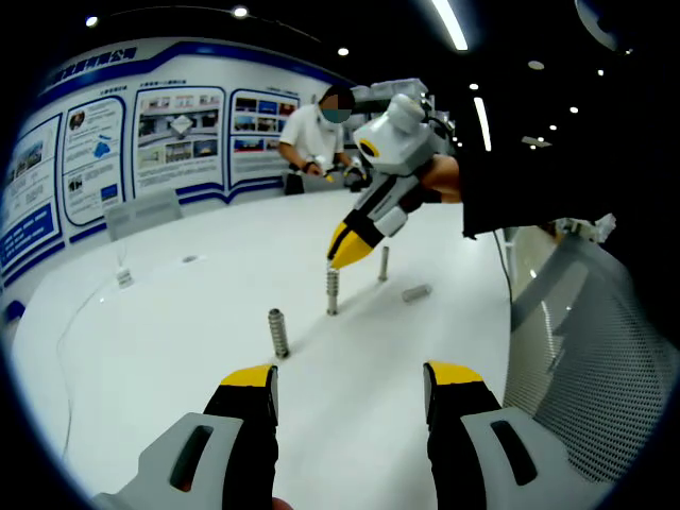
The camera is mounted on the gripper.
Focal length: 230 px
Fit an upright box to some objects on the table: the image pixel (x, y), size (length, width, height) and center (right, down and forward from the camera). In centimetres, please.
silver metal spring: [275, 318], [1.4, 1.0, 5.9], [-6.0, 8.1, 20.8] cm

